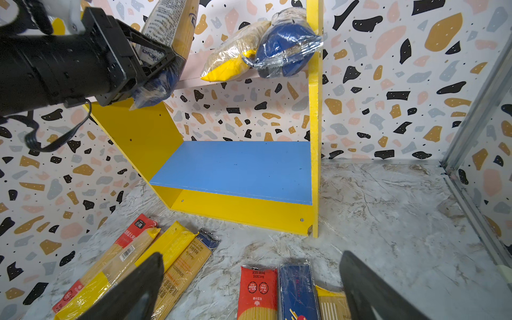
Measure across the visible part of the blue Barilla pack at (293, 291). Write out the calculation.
True size ~ 6.9 cm
Opposite edges: (280, 293), (314, 290)
Size in the image = sqrt((314 - 280)**2 + (293 - 290)**2) = 34 px
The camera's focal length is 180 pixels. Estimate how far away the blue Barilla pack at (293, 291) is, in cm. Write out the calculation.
Distance from the camera = focal length * true size / size in the image = 180 * 6.9 / 34 = 36.5 cm
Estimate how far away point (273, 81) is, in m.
0.563
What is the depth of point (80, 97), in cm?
19.3
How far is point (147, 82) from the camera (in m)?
0.242
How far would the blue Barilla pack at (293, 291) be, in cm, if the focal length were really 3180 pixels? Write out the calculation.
Distance from the camera = focal length * true size / size in the image = 3180 * 6.9 / 34 = 645.4 cm
